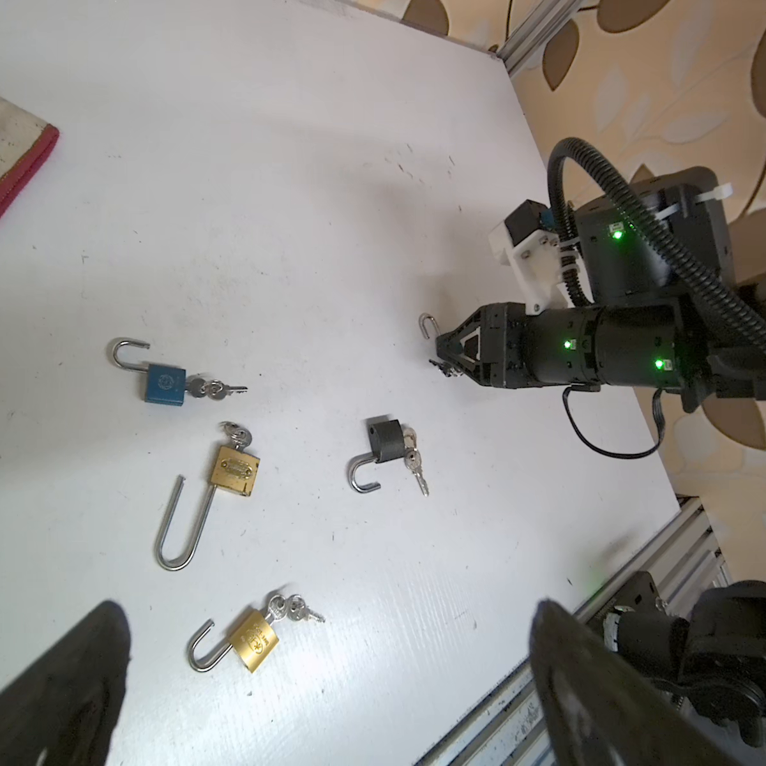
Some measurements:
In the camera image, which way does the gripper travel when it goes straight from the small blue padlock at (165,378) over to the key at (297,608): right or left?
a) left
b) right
b
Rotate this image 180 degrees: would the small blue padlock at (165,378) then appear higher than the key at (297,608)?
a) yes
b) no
b
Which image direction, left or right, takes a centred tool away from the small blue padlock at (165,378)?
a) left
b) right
b
